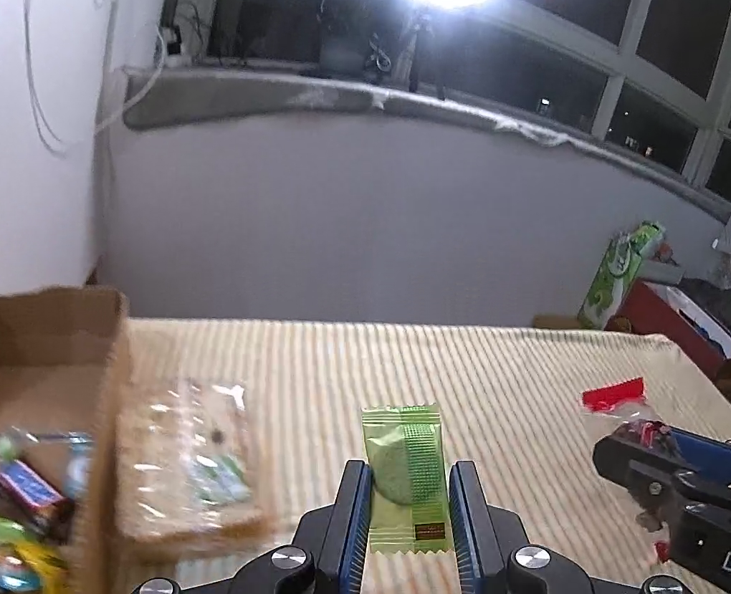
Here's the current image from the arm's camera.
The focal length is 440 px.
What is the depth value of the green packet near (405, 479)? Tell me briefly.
About 11.0 centimetres.
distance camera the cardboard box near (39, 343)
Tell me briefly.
Roughly 27.7 centimetres.
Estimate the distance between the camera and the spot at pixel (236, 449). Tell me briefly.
Roughly 22.6 centimetres.
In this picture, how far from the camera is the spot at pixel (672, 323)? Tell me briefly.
Estimated at 77.9 centimetres.
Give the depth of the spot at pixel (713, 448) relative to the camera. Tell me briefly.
Somewhere near 13.5 centimetres.
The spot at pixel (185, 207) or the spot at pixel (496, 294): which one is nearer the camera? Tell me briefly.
The spot at pixel (185, 207), it seems.
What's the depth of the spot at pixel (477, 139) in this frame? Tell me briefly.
Depth: 77.1 centimetres.
